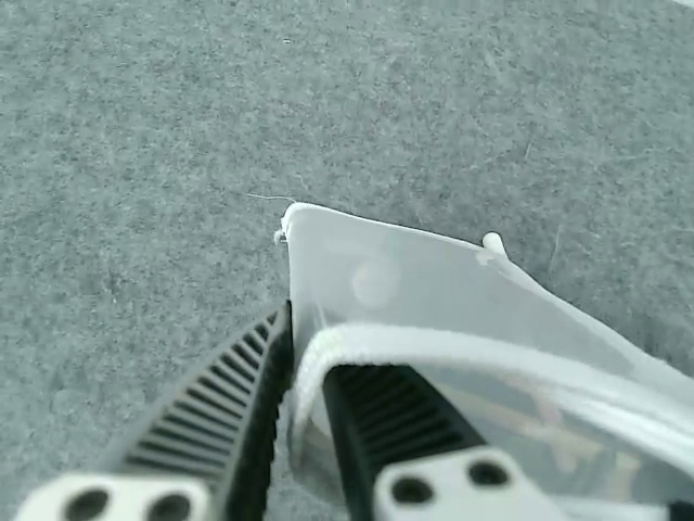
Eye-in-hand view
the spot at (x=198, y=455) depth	8 centimeters
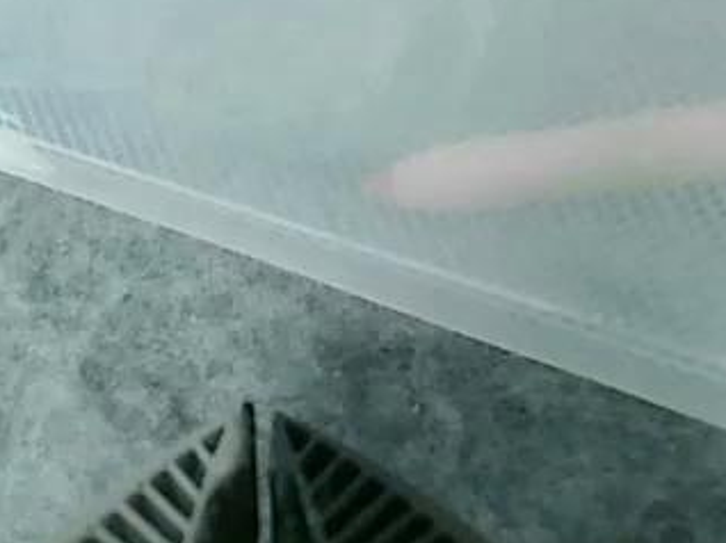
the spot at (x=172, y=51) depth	17 centimeters
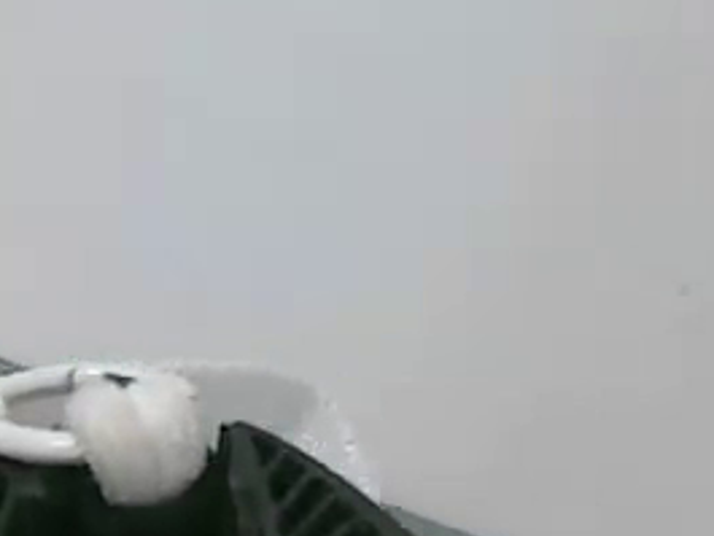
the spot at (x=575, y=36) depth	47 centimeters
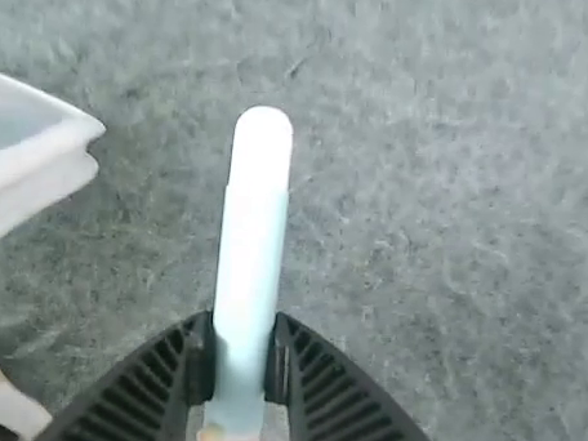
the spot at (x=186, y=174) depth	28 centimeters
